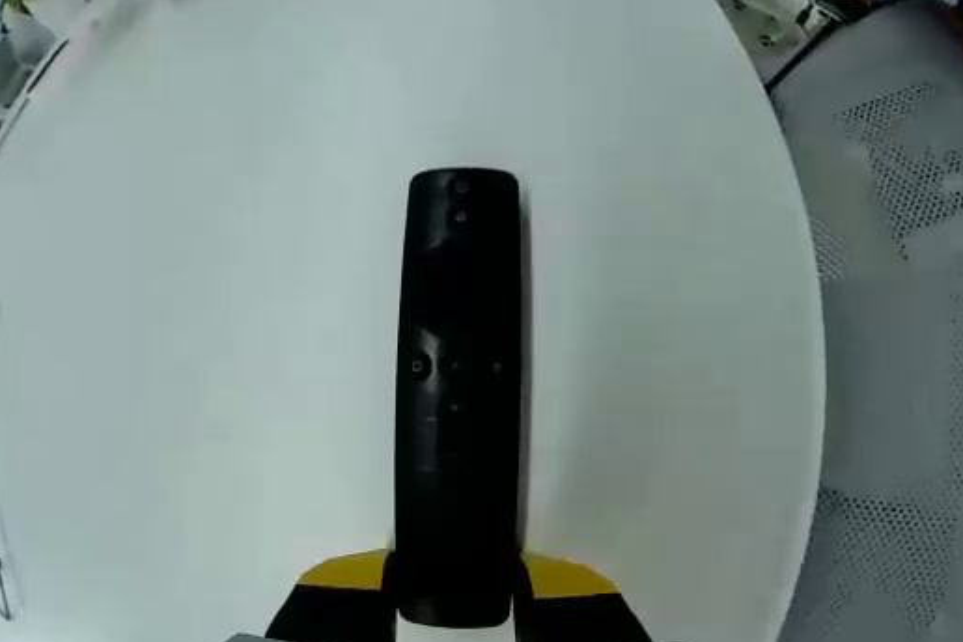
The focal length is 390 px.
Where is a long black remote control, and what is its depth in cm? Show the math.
Position in the image: (461, 269)
Opposite edges: (396, 396), (521, 399)
Apparent size = √((521 - 396)² + (399 - 396)²) = 125 px
True size ≈ 3.6 cm
Distance from the camera = focal length · true size / apparent size = 390 · 3.6 / 125 = 11.2 cm
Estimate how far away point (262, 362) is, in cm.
13.0
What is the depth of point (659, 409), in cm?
12.1
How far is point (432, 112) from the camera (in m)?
0.137
